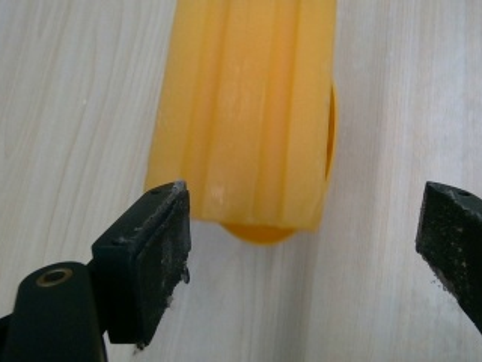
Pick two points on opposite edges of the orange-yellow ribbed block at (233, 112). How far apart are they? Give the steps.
Actual span: about 6.9 cm
Edge pixels: (160, 102), (328, 125)
Apparent span = sqrt((328 - 160)^2 + (125 - 102)^2) = 170 px
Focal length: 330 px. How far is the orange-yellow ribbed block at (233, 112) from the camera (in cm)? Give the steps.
Distance = focal length * actual span / apparent span = 330 * 6.9 / 170 = 13.4 cm
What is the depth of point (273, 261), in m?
0.20
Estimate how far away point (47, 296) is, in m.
0.06
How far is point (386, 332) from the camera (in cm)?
18.6
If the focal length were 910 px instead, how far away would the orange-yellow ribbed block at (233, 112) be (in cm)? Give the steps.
Distance = focal length * actual span / apparent span = 910 * 6.9 / 170 = 36.9 cm
